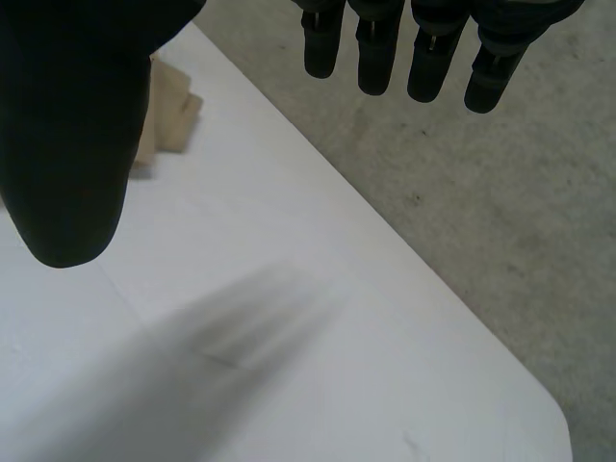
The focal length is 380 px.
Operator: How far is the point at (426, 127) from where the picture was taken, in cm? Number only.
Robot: 67.5
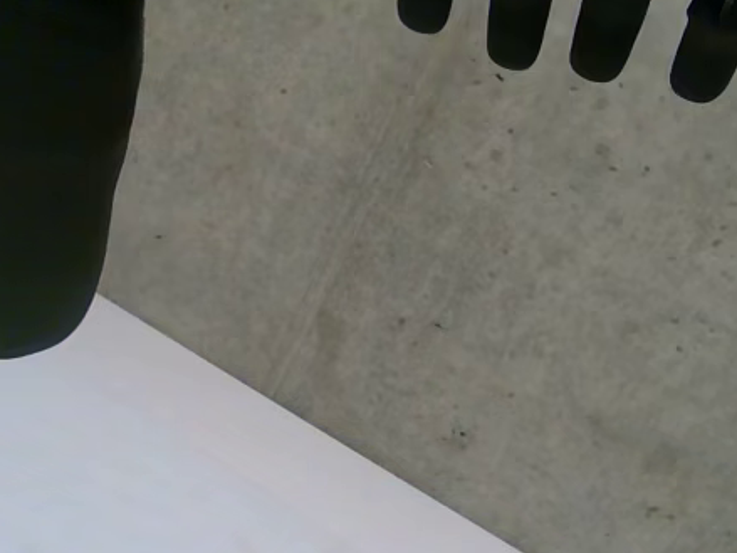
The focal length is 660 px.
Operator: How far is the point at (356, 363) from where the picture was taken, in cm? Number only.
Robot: 73.1
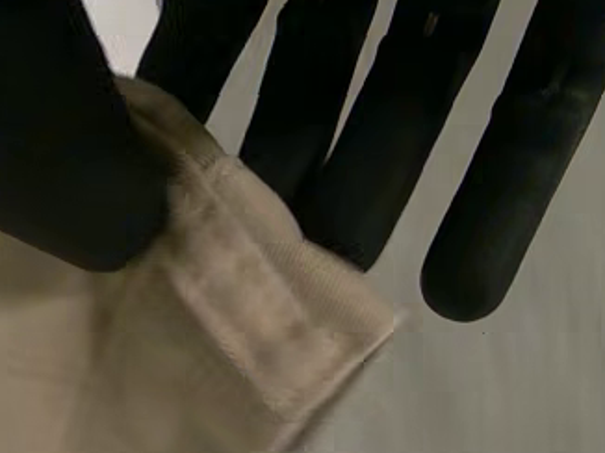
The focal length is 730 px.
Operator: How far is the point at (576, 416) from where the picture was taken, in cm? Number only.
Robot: 59.7
